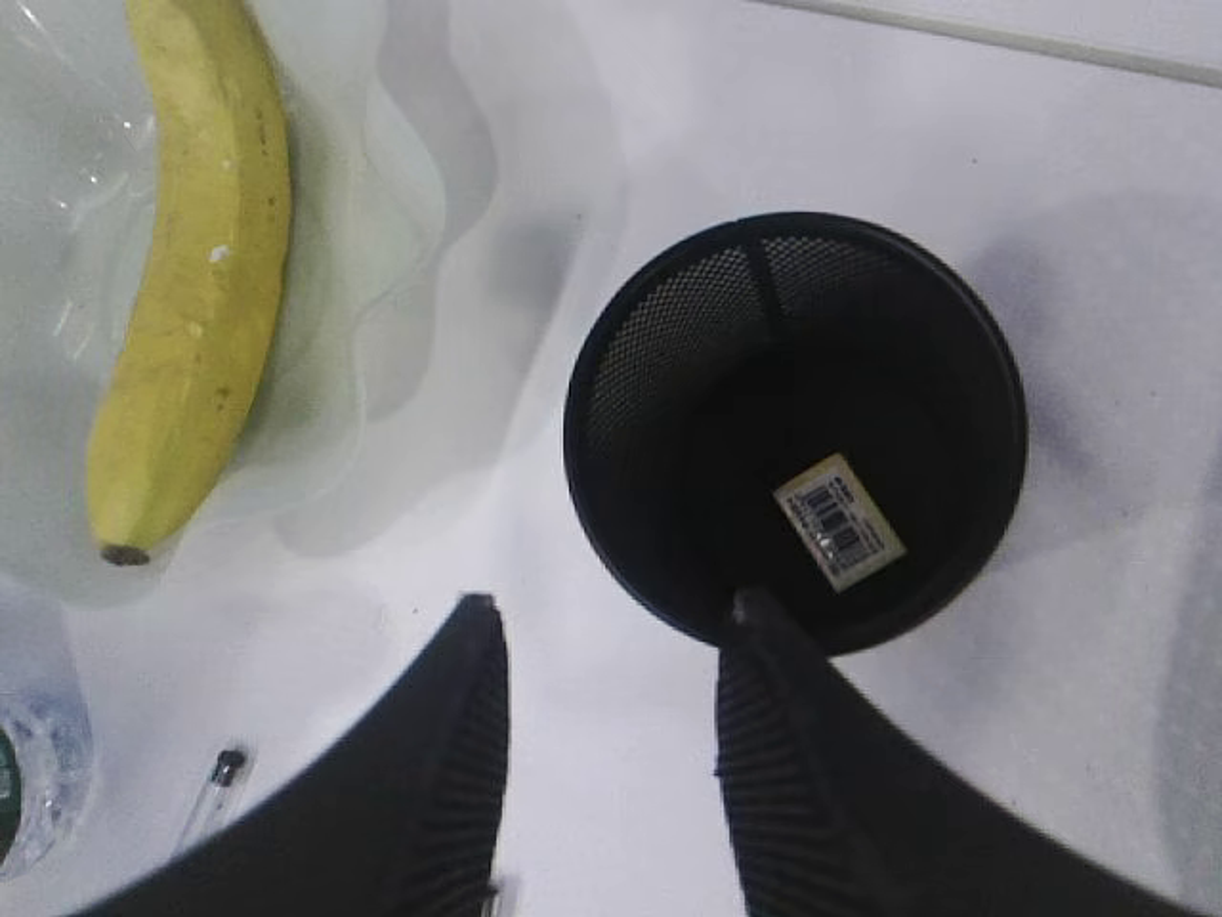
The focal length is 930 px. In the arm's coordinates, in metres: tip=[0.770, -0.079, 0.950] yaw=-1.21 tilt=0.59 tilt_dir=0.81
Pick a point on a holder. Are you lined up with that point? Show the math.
Holder: pixel (669, 344)
Spot straight below the gripper: (686, 587)
Error right in the image: about -0.008 m
Error up in the image: about 0.052 m
Image right, in the arm's axes = (cos(yaw), sin(yaw)) = (cos(-1.21), sin(-1.21)) = (0.353, -0.936)
Image up, in the arm's axes = (-sin(yaw), cos(yaw)) = (0.936, 0.353)
Move = error right * image right + error up * image up = -0.008 * (0.353, -0.936) + 0.052 * (0.936, 0.353) = (0.046, 0.026) m
Goal = tip + move = (0.770, -0.079) + (0.046, 0.026) = (0.816, -0.053) m
Distance to move = sqrt(0.046^2 + 0.026^2) = 0.053 m
Lined up (within 0.02 m)? 0.053 >= 0.02, so no
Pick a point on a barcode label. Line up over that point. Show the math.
Barcode label: pixel (839, 522)
Spot straight below the gripper: (686, 587)
Error right in the image: about 0.026 m
Error up in the image: about 0.012 m
Image right, in the arm's axes = (cos(yaw), sin(yaw)) = (cos(-1.21), sin(-1.21)) = (0.353, -0.936)
Image up, in the arm's axes = (-sin(yaw), cos(yaw)) = (0.936, 0.353)
Move = error right * image right + error up * image up = 0.026 * (0.353, -0.936) + 0.012 * (0.936, 0.353) = (0.020, -0.020) m
Goal = tip + move = (0.770, -0.079) + (0.020, -0.020) = (0.790, -0.099) m
Distance to move = sqrt(0.020^2 + (-0.020)^2) = 0.028 m
Lined up to begin with (within 0.02 m)? 0.028 >= 0.02, so no
